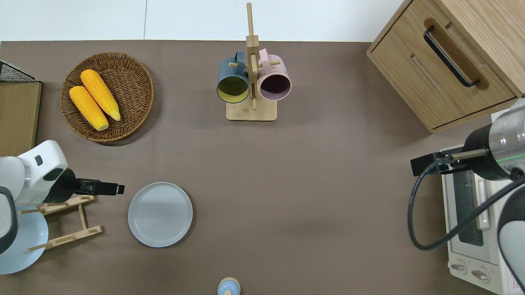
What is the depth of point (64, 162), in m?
0.512
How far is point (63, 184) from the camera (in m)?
0.553
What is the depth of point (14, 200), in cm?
48.2
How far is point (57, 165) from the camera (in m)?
0.503
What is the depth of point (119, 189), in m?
0.660
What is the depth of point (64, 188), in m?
0.557
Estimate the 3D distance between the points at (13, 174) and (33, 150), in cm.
5.8
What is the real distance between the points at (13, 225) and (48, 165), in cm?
11.1
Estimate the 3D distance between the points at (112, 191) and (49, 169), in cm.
14.6
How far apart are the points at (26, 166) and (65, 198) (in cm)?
10.2
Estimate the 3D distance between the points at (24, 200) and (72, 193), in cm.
8.5
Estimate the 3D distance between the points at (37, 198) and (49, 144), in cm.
10.0
